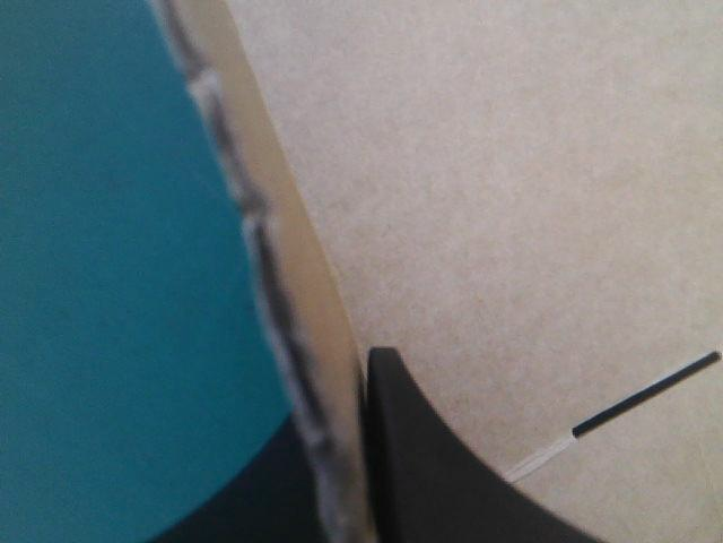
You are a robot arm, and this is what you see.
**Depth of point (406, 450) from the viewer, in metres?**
Looks like 0.079 m.

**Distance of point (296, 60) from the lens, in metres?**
0.220 m.

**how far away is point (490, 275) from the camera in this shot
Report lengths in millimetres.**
That's 223 mm.

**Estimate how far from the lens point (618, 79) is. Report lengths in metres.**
Around 0.200 m.

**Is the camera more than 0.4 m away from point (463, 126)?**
no

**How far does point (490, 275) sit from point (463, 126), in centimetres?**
~6.0 cm

